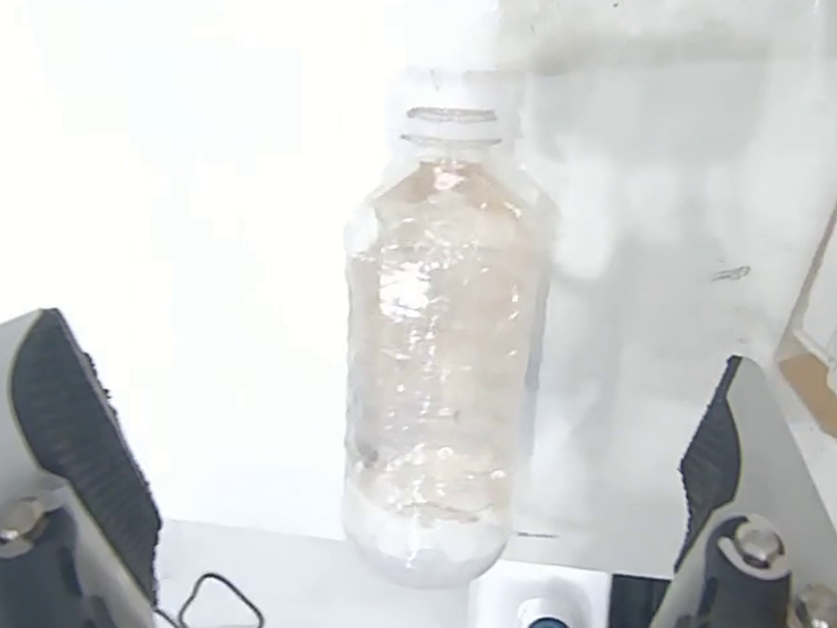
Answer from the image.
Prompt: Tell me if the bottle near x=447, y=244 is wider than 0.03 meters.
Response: Yes

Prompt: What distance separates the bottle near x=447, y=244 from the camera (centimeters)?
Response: 20.1 centimeters

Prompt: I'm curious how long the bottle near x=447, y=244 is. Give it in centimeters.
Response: 17.2 centimeters

